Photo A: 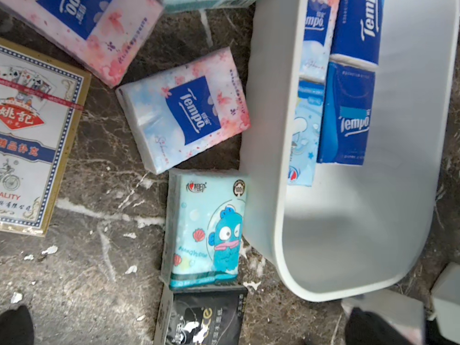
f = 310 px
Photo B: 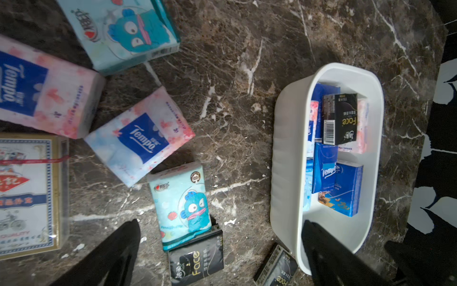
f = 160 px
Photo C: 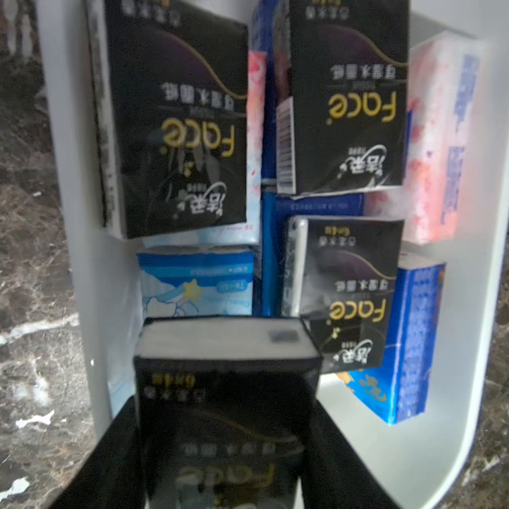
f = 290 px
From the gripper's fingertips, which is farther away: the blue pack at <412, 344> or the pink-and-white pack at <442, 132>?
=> The pink-and-white pack
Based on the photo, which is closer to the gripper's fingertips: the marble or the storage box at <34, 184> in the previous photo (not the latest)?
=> The storage box
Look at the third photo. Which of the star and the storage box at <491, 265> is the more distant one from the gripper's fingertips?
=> The storage box
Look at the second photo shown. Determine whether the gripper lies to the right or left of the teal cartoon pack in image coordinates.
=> Right
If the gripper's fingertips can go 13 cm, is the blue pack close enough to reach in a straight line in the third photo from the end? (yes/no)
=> No
